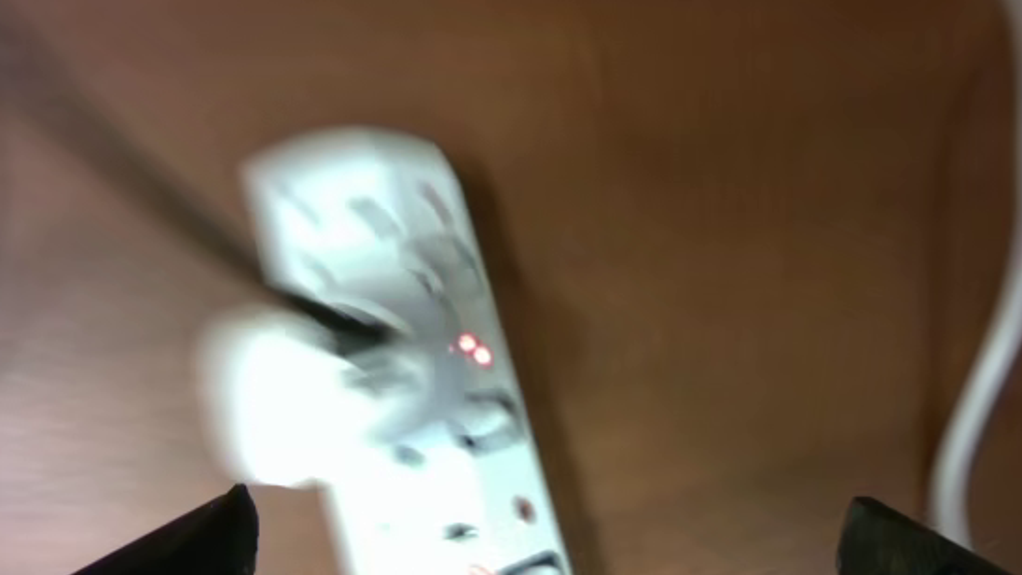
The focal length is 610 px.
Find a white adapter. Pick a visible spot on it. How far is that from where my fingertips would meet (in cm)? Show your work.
Where the fingertips would meet: pixel (546, 527), depth ≈ 9.5 cm
White adapter: pixel (390, 420), depth ≈ 16.9 cm
Forward = object depth - fingertip depth = 16.9 - 9.5 = 7.4 cm
Right of the fingertips ≈ -4.4 cm
Down from the fingertips ≈ -0.2 cm
Straight-line distance = sqrt(forward^2 + right^2 + down^2) = sqrt(7.4^2 + (-4.4)^2 + (-0.2)^2) = 8.6 cm
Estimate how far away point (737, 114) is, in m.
0.252
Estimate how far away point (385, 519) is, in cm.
19.7
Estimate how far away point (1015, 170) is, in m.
0.254
